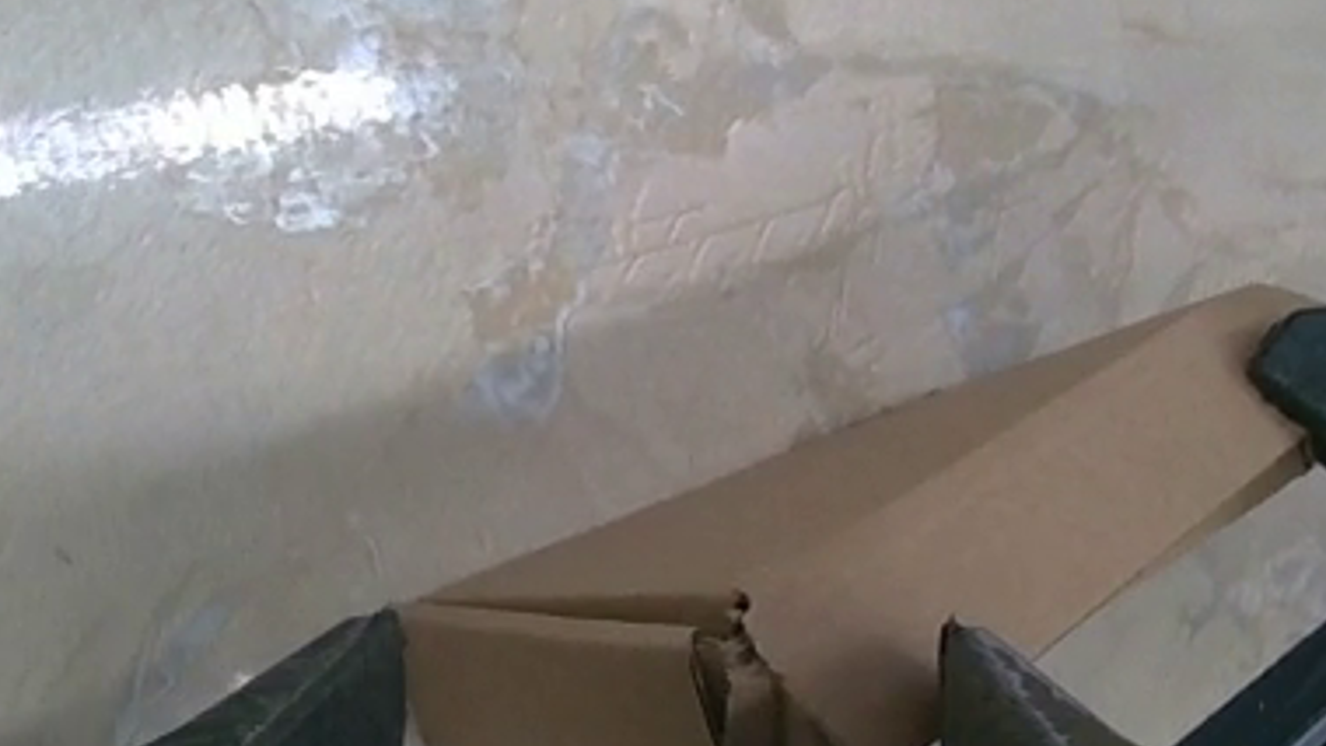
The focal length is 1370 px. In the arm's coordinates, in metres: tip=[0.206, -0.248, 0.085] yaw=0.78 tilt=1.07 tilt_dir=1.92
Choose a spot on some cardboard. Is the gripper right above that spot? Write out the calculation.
Cardboard: pixel (704, 660)
Where the gripper would land: (578, 639)
Error right in the picture ≈ 0.006 m
Error up in the picture ≈ -0.001 m
Picture right, in the arm's axes = (cos(yaw), sin(yaw)) = (cos(0.78), sin(0.78)) = (0.711, 0.703)
Picture up, in the arm's axes = (-sin(yaw), cos(yaw)) = (-0.703, 0.711)
Move = error right × picture right + error up × picture up = 0.006 × (0.711, 0.703) + (-0.001) × (-0.703, 0.711) = (0.005, 0.004) m
Goal = tip + move = (0.206, -0.248) + (0.005, 0.004) = (0.211, -0.244) m
Distance to move = √(0.005² + 0.004²) = 0.006 m
Lined up (within 0.02 m)? 0.006 < 0.02, so yes
